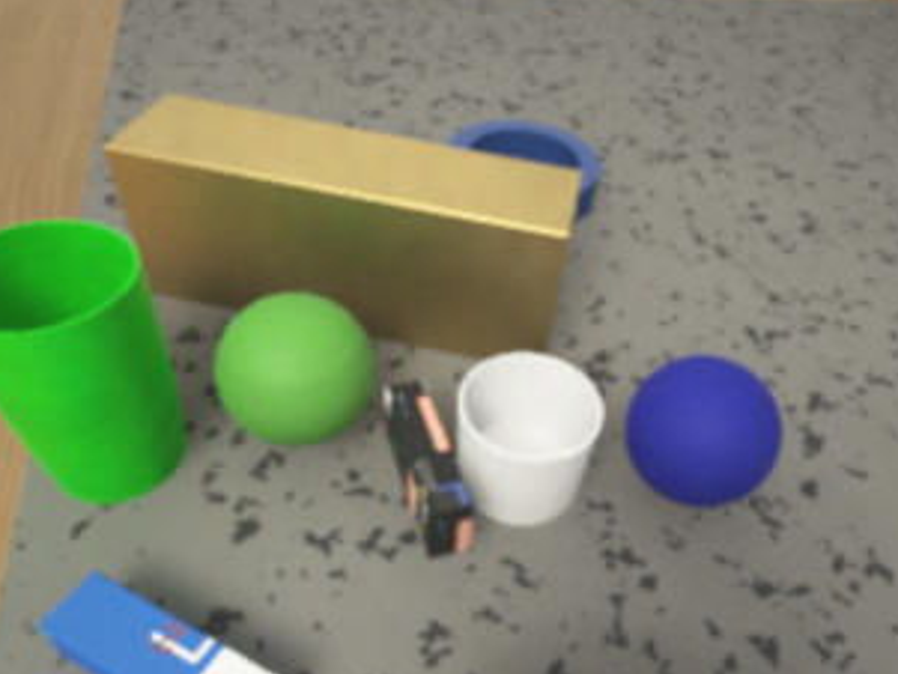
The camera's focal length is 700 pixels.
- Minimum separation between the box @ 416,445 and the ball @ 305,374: 0.006 meters
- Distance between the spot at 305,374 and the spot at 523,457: 0.092 meters
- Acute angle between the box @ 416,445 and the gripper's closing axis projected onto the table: 71°
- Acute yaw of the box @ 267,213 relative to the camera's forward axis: 79°
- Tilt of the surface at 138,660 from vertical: 90°
